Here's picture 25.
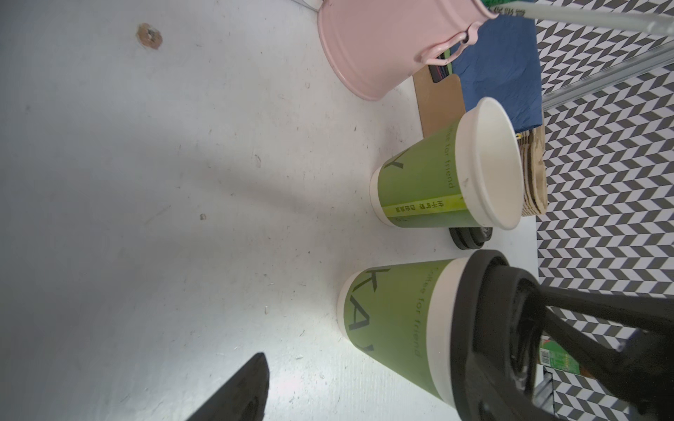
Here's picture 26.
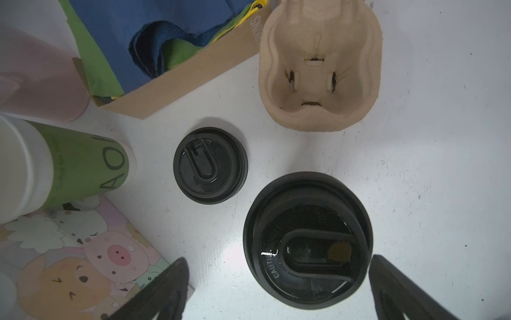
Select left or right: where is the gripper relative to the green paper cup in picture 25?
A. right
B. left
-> B
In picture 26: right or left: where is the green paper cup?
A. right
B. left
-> B
